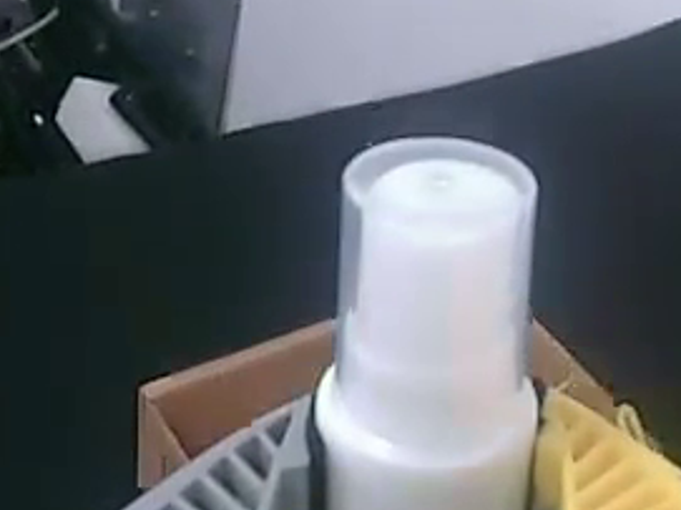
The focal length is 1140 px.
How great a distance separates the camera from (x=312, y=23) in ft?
3.972

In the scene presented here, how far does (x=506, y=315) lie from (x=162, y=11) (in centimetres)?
138.1

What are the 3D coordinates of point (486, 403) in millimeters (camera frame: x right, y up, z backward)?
(15, -15, -118)

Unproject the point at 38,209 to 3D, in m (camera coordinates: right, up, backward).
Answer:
(-0.156, 0.024, -0.619)

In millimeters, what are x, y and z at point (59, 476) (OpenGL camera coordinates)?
(-117, -93, -502)

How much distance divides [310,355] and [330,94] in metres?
0.750

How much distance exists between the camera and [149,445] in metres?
0.472

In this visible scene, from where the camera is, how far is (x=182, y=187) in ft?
2.123

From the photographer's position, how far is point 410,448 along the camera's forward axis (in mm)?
120

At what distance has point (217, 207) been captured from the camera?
0.639 metres

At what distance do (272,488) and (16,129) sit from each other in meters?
1.313

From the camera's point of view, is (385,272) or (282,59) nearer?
(385,272)

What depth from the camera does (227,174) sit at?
66.0cm

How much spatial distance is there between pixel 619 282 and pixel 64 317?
0.916 feet

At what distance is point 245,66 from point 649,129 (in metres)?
0.736

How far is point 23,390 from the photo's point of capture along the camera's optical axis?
532mm

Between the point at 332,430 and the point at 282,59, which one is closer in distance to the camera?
the point at 332,430

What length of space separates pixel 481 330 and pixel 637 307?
0.484 metres

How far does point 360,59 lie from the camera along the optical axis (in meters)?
1.159

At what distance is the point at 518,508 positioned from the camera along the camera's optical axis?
12.6 centimetres
